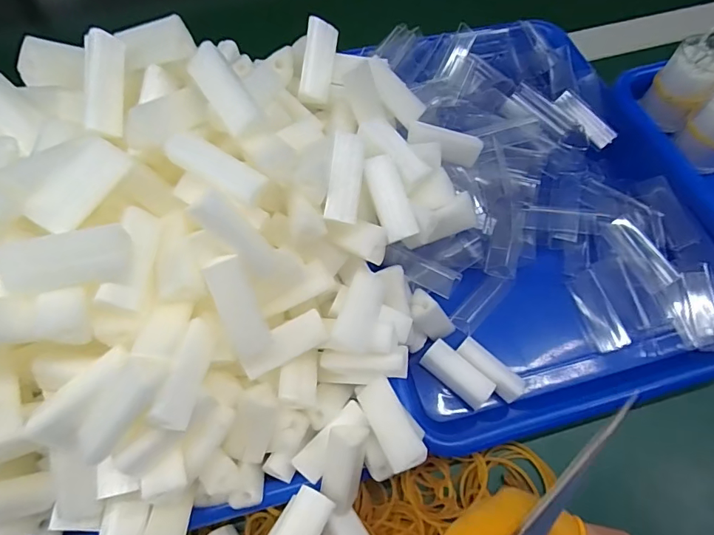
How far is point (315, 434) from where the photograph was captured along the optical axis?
0.239 m

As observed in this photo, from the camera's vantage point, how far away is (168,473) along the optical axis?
0.198 metres

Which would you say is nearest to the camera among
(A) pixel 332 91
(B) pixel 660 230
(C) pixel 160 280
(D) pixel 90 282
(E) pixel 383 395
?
(D) pixel 90 282

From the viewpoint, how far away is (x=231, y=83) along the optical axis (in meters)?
0.214

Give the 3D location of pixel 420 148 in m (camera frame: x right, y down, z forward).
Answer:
(0.036, -0.068, 0.258)

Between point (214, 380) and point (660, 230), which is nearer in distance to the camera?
point (214, 380)

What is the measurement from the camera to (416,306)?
0.268 m

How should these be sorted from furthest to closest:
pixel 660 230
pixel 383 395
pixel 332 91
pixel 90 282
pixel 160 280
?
pixel 660 230, pixel 332 91, pixel 383 395, pixel 160 280, pixel 90 282

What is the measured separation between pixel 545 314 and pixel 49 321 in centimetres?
30.2

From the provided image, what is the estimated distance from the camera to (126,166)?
20.1cm

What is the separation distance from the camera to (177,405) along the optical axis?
0.613ft

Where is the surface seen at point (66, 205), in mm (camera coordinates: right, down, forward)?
(-122, -26, 190)

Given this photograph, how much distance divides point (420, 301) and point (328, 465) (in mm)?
104

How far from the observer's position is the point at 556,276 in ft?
1.084

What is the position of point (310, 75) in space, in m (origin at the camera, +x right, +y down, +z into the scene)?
(-0.028, -0.114, 0.267)

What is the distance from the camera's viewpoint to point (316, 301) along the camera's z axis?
0.856 ft

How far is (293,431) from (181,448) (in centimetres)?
5.3

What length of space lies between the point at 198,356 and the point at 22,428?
7.1 centimetres

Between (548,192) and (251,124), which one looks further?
(548,192)

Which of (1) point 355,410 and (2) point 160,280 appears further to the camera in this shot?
(1) point 355,410

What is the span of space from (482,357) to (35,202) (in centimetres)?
25.2

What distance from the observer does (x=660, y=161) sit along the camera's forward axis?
1.109 ft

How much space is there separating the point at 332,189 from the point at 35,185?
127 mm
